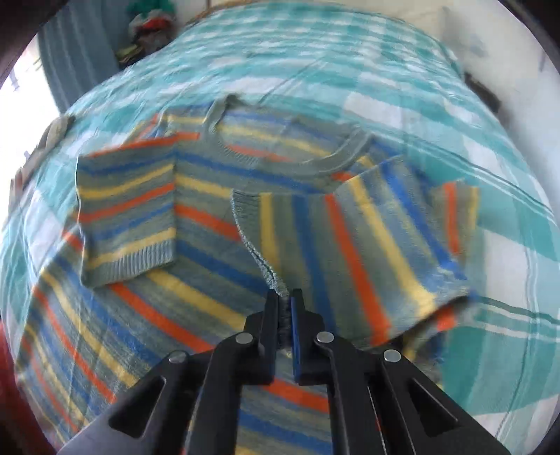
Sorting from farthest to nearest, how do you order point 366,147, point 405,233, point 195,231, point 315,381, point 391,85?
point 391,85, point 366,147, point 195,231, point 405,233, point 315,381

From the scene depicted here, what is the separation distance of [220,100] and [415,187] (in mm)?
285

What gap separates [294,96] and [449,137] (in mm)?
235

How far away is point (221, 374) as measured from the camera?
57 millimetres

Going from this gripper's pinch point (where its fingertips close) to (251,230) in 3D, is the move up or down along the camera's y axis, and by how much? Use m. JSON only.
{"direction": "up", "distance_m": 0.043}

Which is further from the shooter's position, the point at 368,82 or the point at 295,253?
the point at 368,82

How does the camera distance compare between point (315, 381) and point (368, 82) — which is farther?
point (368, 82)

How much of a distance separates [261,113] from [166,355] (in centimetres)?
26.6

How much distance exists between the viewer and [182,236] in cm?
15.8

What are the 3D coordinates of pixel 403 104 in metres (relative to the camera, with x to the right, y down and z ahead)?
(0.195, -0.221, 0.259)

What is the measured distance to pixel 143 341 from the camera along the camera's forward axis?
0.119 m

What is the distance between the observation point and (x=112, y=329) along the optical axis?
4.74 inches

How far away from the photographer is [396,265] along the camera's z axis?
0.427ft

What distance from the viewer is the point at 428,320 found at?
0.104m

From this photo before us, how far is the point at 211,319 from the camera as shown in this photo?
0.423ft

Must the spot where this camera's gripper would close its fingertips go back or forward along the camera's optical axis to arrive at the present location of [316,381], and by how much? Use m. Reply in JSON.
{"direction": "back", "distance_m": 0.064}

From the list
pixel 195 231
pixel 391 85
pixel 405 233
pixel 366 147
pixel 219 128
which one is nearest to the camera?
pixel 405 233

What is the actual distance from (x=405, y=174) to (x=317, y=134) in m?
0.100

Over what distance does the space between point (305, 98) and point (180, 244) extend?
0.248 meters

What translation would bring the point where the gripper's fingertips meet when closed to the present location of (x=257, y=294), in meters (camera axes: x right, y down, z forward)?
(-0.018, -0.001, 0.008)

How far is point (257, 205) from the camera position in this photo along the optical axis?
15.7 cm

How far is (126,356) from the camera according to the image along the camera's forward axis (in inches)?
4.42

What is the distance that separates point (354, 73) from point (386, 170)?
1.122 ft

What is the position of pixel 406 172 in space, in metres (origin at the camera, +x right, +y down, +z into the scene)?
(0.111, -0.062, 0.165)

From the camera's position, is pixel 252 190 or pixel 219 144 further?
pixel 219 144

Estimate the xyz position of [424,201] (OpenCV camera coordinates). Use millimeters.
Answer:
(120, -32, 152)

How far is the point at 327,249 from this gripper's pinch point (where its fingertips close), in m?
0.047
